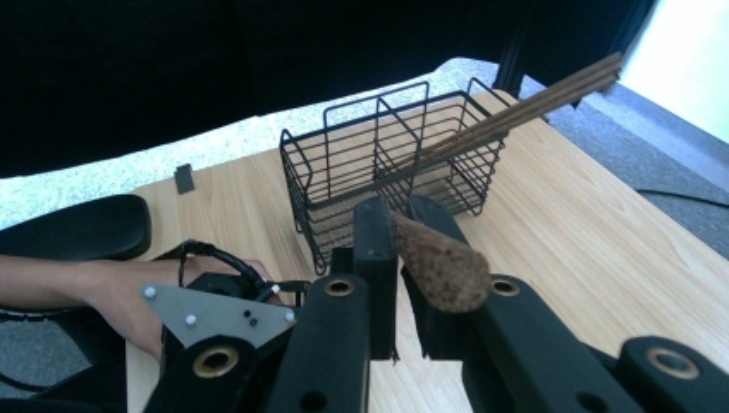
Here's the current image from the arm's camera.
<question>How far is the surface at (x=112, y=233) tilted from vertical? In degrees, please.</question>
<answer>86 degrees.</answer>
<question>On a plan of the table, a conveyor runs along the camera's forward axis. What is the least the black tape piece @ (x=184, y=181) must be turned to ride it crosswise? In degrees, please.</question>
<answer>64 degrees.</answer>
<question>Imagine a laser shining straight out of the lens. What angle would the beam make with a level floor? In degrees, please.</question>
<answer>48 degrees.</answer>
